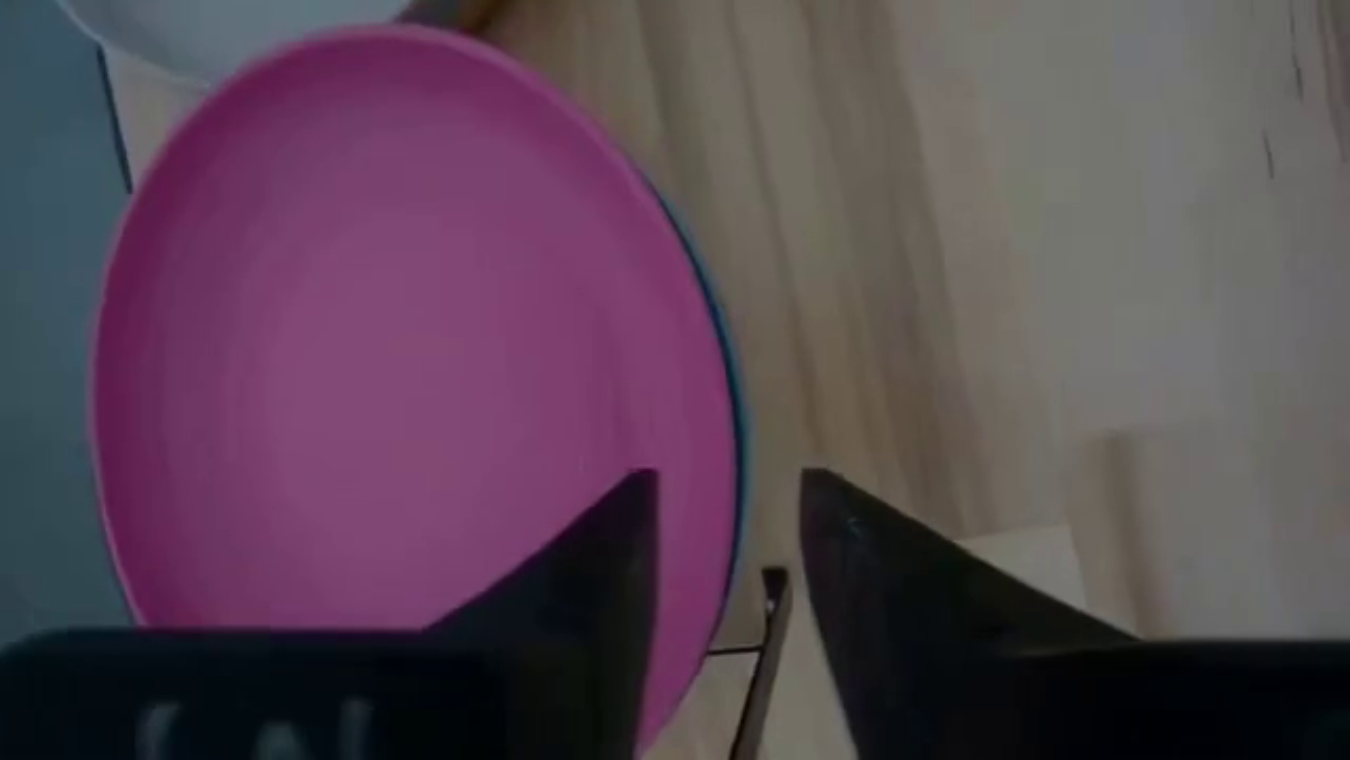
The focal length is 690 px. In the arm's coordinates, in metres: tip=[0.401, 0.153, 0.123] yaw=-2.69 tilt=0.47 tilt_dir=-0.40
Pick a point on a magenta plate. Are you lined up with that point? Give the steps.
Magenta plate: pixel (406, 351)
Going straight down, the gripper lands at: (826, 447)
Gap right in the picture ~ -0.091 m
Gap up in the picture ~ 0.028 m
Picture right, in the arm's axes = (cos(yaw), sin(yaw)) = (cos(-2.69), sin(-2.69)) = (-0.900, -0.436)
Picture up, in the arm's axes = (-sin(yaw), cos(yaw)) = (0.436, -0.900)
Move = gap right * picture right + gap up * picture up = -0.091 * (-0.900, -0.436) + 0.028 * (0.436, -0.900) = (0.094, 0.014) m
Target = tip + move = (0.401, 0.153) + (0.094, 0.014) = (0.495, 0.167) m
Distance to move = sqrt(0.094**2 + 0.014**2) = 0.095 m
Lined up (within 0.02 m)? 0.095 >= 0.02, so no
